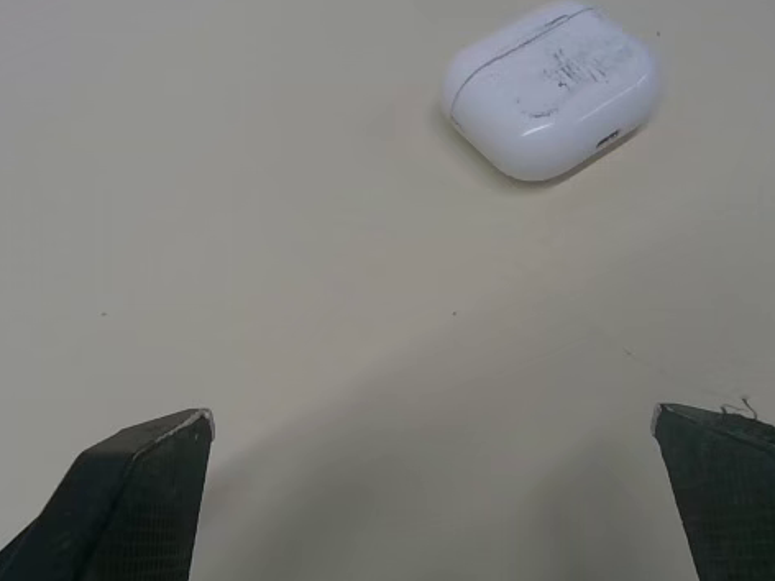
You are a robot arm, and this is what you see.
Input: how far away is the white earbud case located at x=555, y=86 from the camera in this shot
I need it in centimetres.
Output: The camera is 14.6 centimetres from the white earbud case located at x=555, y=86.
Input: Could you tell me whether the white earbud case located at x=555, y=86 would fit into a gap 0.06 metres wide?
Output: Yes
